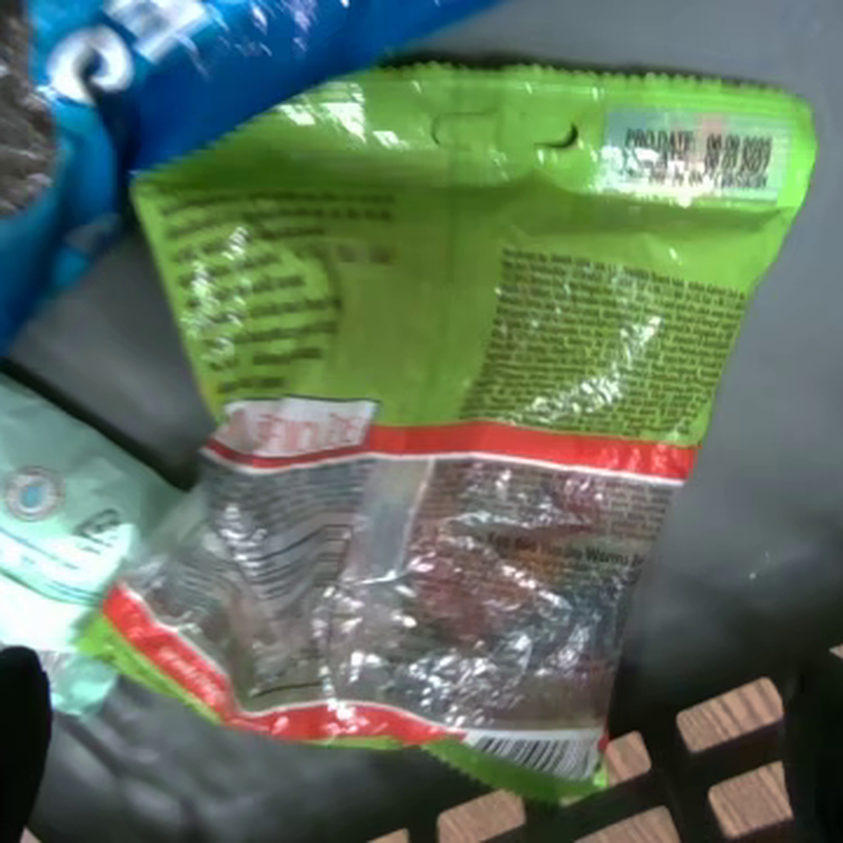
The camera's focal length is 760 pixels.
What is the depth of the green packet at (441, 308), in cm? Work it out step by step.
Actual span ≈ 15.4 cm
Endpoints: (340, 743), (499, 66)
Apparent span = sqrt((499 - 340)^2 + (743 - 66)^2) = 695 px
Depth = focal length * actual span / apparent span = 760 * 15.4 / 695 = 16.8 cm
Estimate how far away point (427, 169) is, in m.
0.16
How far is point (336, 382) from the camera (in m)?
0.15
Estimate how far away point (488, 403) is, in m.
0.16
